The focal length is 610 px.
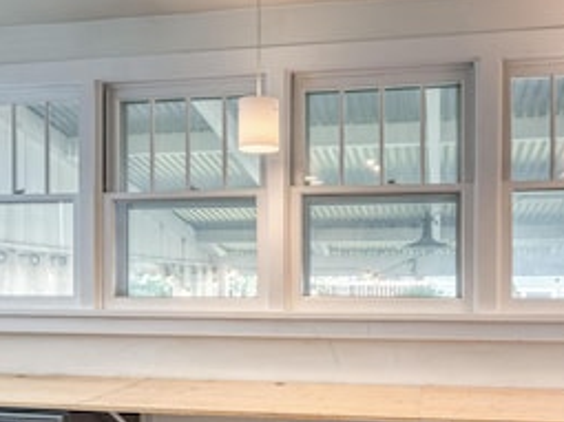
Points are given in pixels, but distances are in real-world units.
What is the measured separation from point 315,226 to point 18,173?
1598 mm

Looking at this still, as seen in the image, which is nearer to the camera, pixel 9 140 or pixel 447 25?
pixel 447 25

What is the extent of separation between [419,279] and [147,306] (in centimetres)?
133

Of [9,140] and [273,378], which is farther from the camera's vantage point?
[9,140]

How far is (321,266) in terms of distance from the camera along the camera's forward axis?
2927 mm

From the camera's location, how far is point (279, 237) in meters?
2.90

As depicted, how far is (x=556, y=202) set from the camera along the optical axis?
2.71 metres

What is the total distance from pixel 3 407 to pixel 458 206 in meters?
2.13

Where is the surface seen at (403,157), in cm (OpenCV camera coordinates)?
(58, -23, 290)

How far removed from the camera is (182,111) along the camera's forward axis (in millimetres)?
3192

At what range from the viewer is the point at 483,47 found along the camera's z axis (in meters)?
2.78

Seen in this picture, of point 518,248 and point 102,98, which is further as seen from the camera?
point 102,98

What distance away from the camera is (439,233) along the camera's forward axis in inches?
112

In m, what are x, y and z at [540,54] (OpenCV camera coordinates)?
(1.14, -0.67, 2.72)

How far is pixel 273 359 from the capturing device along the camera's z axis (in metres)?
2.87

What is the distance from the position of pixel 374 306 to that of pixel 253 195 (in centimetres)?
79

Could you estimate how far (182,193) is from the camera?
3072 millimetres

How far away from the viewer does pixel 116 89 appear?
10.7 ft

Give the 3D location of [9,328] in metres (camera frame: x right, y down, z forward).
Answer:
(-1.37, 0.61, 3.12)

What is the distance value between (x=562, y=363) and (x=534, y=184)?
0.80 meters

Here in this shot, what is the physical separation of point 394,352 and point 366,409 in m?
0.56
